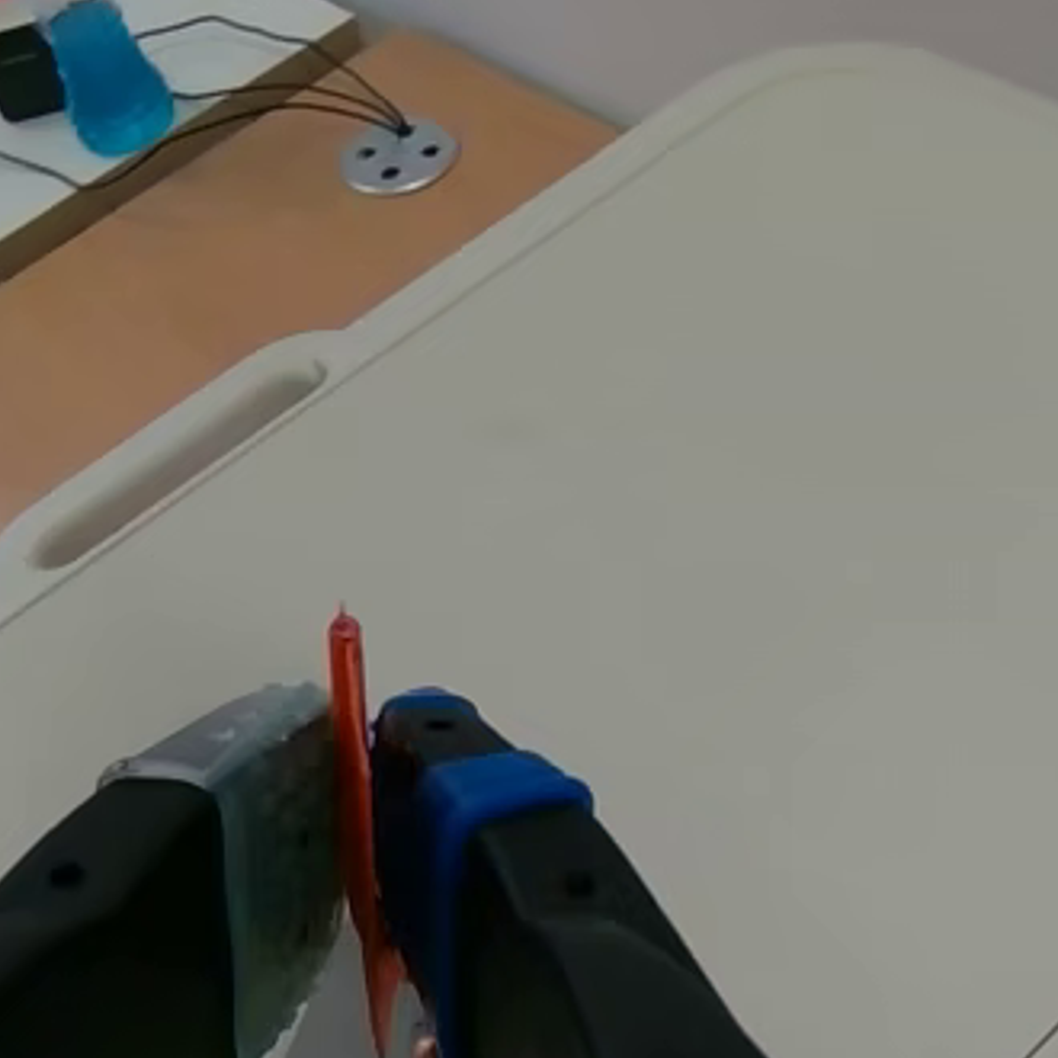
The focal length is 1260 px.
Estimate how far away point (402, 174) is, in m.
0.778
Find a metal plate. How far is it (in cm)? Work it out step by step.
Position in the image: (386, 168)
Opposite edges: (345, 170), (454, 143)
Apparent size = √((454 − 345)² + (170 − 143)²) = 112 px
Physical size ≈ 7.1 cm
Distance from the camera = focal length × physical size / apparent size = 1260 × 7.1 / 112 = 79.9 cm
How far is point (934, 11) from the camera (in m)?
0.544
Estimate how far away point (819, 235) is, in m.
0.370
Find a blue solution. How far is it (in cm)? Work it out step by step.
Position in the image: (117, 91)
Opposite edges: (67, 102), (143, 53)
Apparent size = √((143 − 67)² + (102 − 53)²) = 90 px
Physical size ≈ 5.9 cm
Distance from the camera = focal length × physical size / apparent size = 1260 × 5.9 / 90 = 82.6 cm
